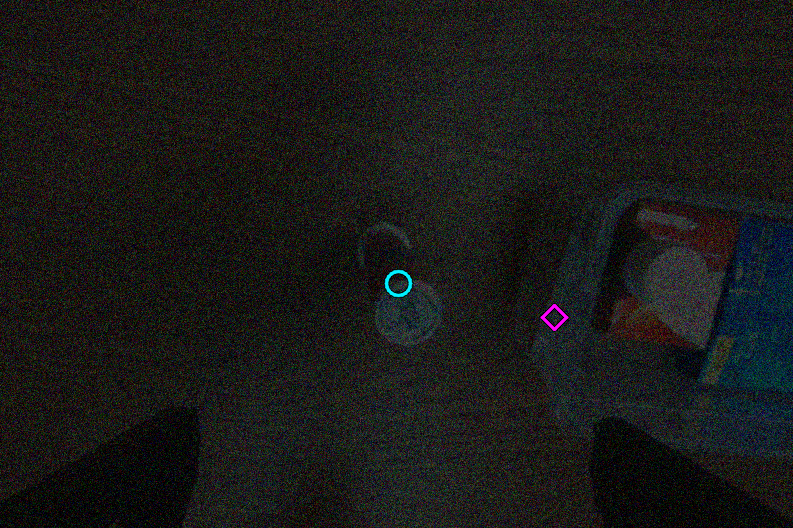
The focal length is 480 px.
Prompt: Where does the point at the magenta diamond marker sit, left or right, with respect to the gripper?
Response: Right

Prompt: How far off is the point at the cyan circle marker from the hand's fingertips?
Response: 9.0 centimeters

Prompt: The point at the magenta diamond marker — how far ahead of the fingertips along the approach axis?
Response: 15.3 centimeters

